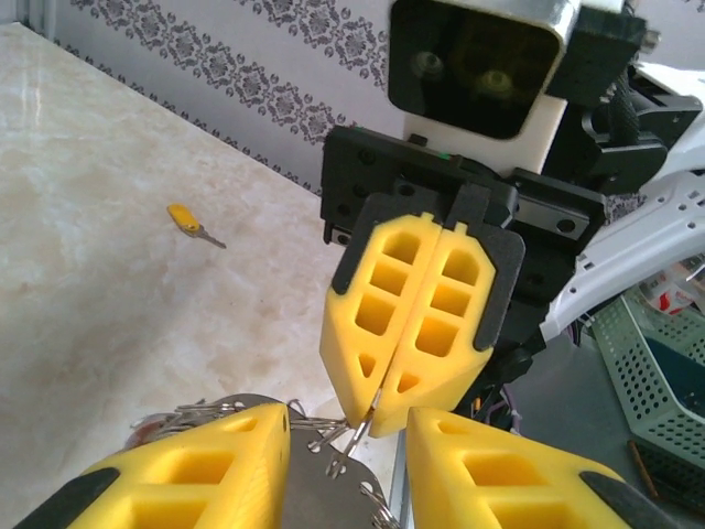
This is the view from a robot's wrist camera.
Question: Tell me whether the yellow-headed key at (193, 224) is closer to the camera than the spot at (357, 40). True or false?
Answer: true

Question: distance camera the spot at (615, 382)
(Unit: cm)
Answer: around 67.3 centimeters

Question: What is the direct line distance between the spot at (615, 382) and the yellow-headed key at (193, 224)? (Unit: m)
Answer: around 0.664 meters

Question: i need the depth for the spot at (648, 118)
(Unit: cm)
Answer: around 22.0 centimeters

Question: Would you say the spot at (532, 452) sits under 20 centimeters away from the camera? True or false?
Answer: true

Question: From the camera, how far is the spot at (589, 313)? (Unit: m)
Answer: around 0.736 meters

